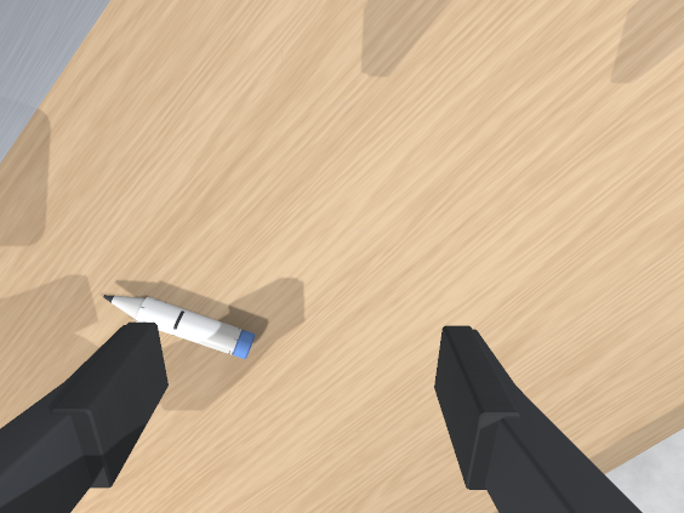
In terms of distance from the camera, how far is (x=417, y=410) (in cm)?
26.7

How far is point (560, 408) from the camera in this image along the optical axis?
0.267 m

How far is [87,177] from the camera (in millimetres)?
209

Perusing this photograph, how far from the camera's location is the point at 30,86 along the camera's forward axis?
0.636ft

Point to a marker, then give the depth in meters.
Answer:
(187, 324), 0.226 meters

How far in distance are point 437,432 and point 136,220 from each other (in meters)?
0.228

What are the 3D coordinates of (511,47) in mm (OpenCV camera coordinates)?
(78, -95, 189)

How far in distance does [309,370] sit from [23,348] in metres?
0.174

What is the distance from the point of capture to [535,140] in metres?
0.204

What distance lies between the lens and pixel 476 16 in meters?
0.184

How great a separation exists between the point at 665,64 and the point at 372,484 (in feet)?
0.987

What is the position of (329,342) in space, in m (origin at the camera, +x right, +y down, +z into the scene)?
(-0.007, 0.052, 0.247)

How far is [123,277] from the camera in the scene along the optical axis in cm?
23.0

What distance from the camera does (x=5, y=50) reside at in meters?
0.188
